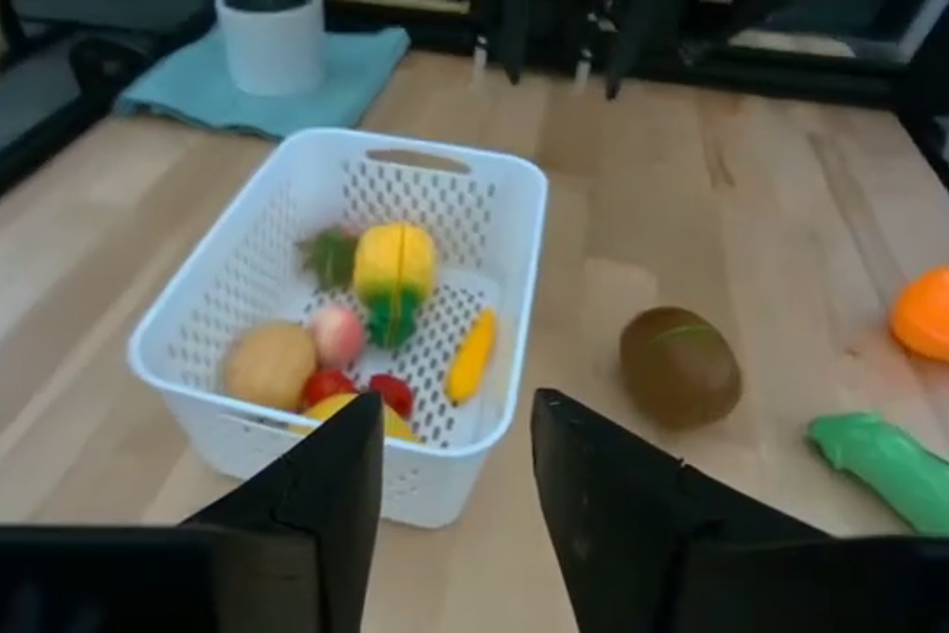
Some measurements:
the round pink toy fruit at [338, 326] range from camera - 295 millimetres
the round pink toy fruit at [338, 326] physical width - 26 millimetres
